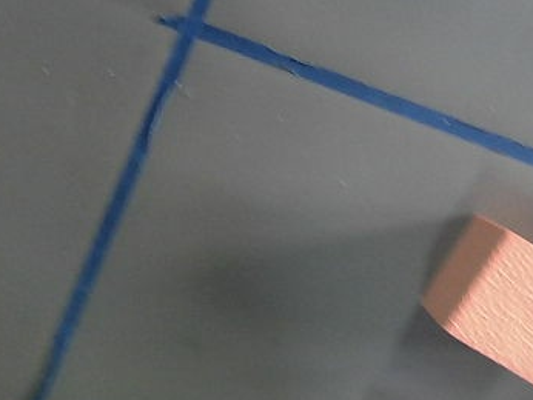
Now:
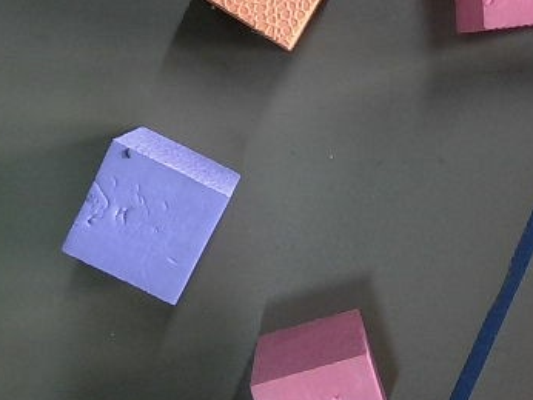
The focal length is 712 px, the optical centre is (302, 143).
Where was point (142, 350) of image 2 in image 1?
out of view
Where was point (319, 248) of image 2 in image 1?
out of view
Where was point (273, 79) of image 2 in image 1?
[490, 378]
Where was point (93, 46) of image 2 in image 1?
[324, 352]
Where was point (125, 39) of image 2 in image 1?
[354, 344]
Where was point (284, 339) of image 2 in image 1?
out of view
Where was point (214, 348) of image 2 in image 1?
out of view
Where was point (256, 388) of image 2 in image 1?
out of view
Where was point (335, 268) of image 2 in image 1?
out of view
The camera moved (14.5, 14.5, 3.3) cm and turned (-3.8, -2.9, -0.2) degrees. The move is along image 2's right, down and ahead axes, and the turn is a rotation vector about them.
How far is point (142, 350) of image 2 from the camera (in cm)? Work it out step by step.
In image 1: out of view, so can't triangulate
Depth ≈ 40.2 cm
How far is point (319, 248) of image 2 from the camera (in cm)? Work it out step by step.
In image 1: out of view, so can't triangulate
Depth ≈ 39.5 cm
